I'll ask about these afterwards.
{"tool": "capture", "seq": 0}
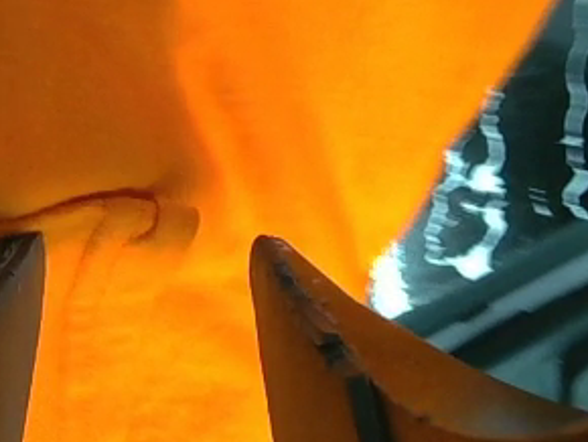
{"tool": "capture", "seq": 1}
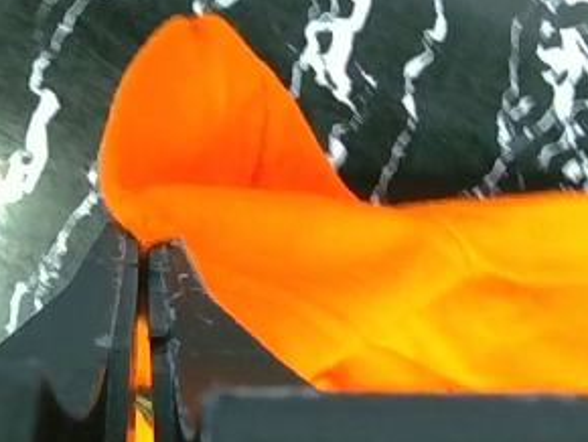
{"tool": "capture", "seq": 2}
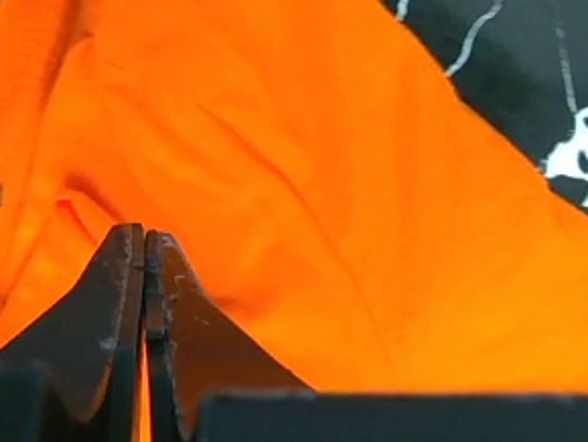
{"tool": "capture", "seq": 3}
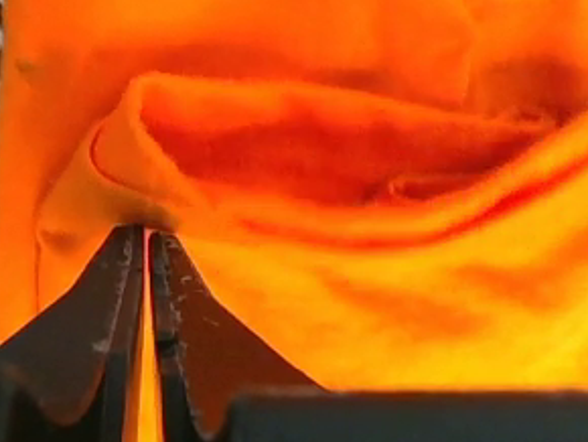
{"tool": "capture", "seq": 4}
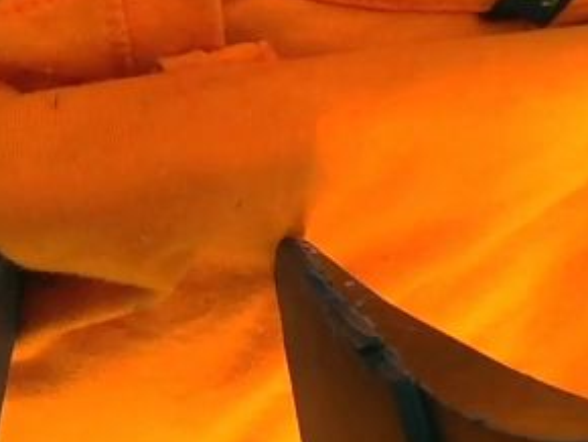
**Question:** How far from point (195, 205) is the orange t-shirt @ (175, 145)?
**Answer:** 0.4 in

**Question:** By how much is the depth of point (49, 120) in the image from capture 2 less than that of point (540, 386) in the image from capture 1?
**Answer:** 5.2 in

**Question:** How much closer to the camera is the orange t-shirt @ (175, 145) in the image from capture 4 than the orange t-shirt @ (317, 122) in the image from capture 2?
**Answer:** 4.9 in

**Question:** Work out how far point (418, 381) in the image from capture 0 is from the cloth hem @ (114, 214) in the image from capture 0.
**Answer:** 3.0 in

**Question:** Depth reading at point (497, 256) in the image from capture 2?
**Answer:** 11.4 in

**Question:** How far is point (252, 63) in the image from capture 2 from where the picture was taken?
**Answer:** 9.1 in

